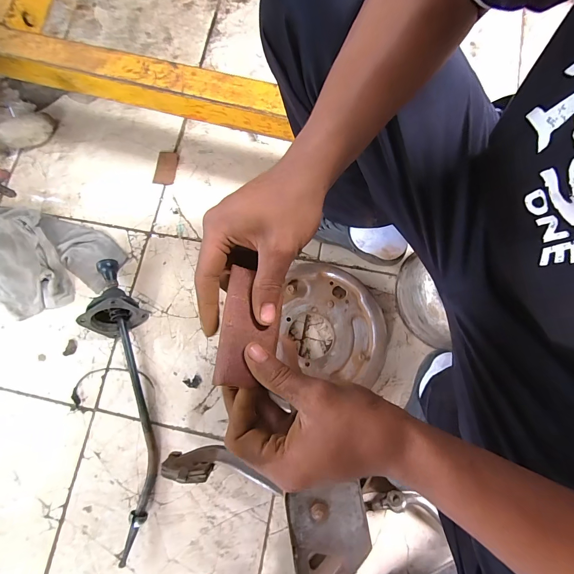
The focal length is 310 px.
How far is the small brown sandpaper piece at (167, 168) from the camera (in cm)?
78.6
